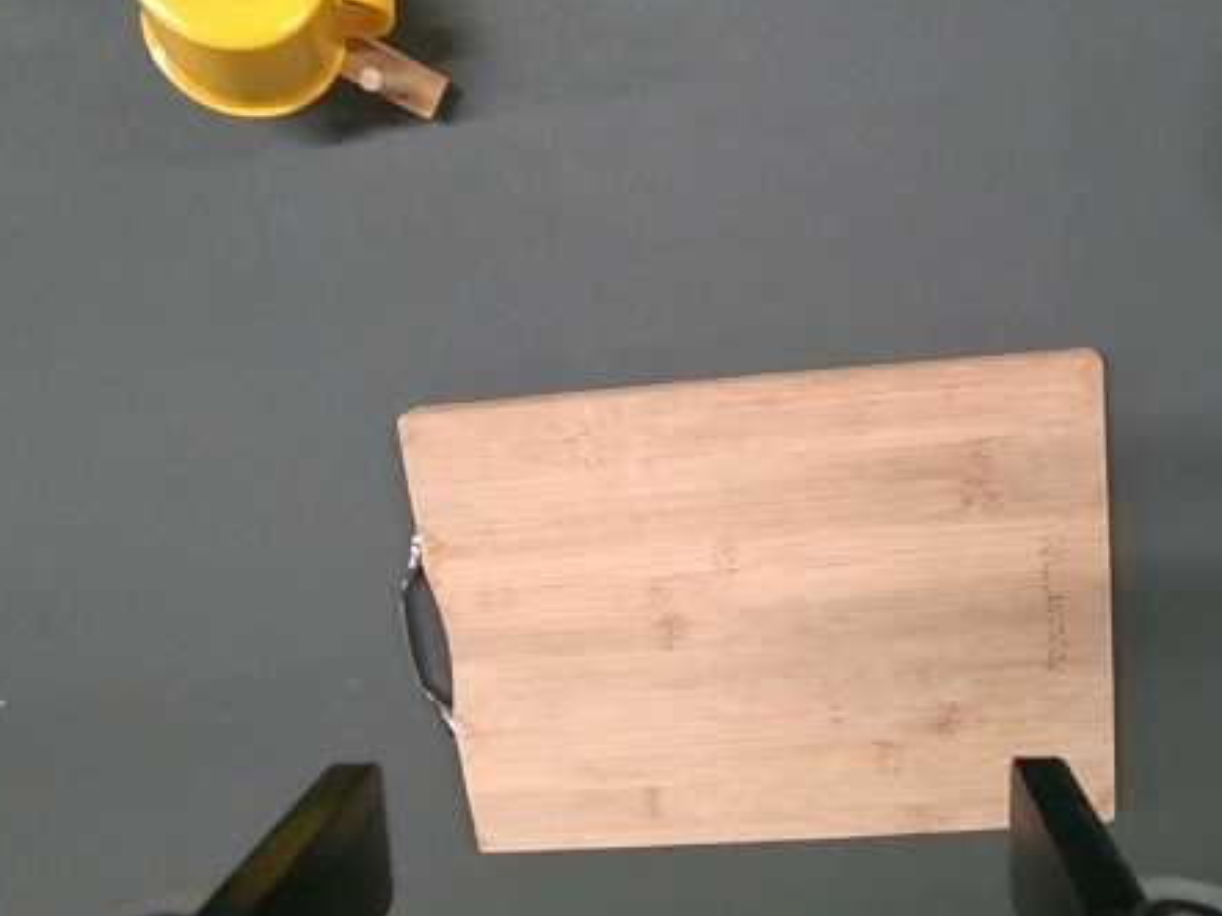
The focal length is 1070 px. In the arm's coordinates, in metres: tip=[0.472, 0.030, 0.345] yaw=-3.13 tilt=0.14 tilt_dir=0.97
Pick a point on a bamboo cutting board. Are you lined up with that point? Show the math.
Bamboo cutting board: at (757, 608)
Going straight down, the gripper lands at: (806, 411)
Gap right in the picture ≈ -0.025 m
Gap up in the picture ≈ -0.098 m
Picture right, in the arm's axes = (cos(yaw), sin(yaw)) = (cos(-3.13), sin(-3.13)) = (-1.000, -0.012)
Picture up, in the arm's axes = (-sin(yaw), cos(yaw)) = (0.012, -1.000)
Move = gap right · picture right + gap up · picture up = -0.025 · (-1.000, -0.012) + (-0.098) · (0.012, -1.000) = (0.024, 0.098) m
Goal = tip + move = (0.472, 0.030) + (0.024, 0.098) = (0.496, 0.128) m
Distance to move = √(0.024² + 0.098²) = 0.101 m
Lined up (within 0.02 m)? 0.101 ≥ 0.02, so no
